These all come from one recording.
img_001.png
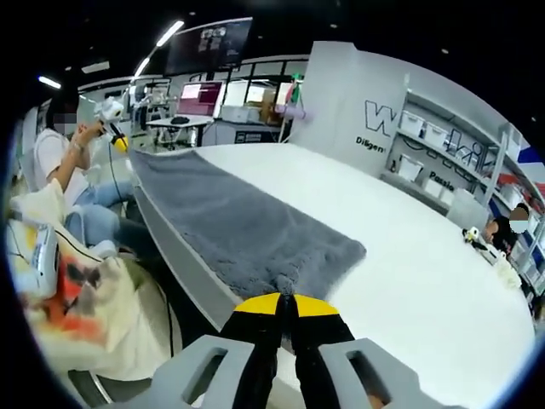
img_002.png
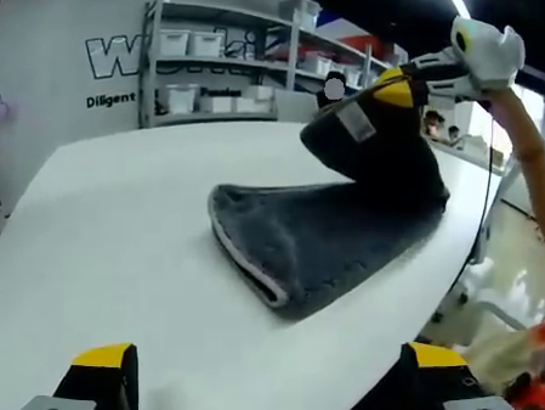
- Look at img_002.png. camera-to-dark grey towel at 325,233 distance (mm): 256
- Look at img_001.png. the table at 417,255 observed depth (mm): 385
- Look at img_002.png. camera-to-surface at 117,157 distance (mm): 560
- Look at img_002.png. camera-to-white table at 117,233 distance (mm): 252
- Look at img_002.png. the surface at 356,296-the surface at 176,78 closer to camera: surface at 356,296
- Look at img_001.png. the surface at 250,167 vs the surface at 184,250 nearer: surface at 184,250
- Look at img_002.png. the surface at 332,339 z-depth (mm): 160
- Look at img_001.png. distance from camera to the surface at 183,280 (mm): 212
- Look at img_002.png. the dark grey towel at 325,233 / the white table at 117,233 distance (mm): 228
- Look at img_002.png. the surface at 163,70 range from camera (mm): 2312
